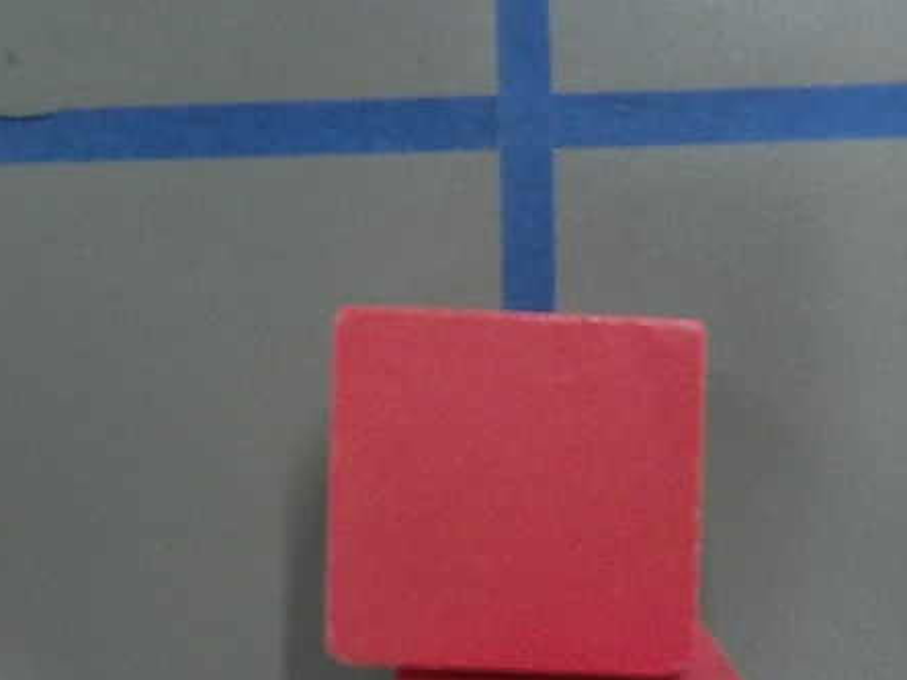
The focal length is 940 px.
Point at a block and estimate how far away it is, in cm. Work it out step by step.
Location: (516, 453)
Edges: (331, 485), (699, 499)
Span in the image = √((699 − 331)² + (499 − 485)²) = 368 px
Actual span ≈ 5.1 cm
Depth = focal length × actual span ÷ span in the image = 940 × 5.1 ÷ 368 = 13.0 cm
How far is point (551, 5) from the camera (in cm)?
17.7
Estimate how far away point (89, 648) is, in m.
0.184
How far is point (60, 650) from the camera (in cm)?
18.4
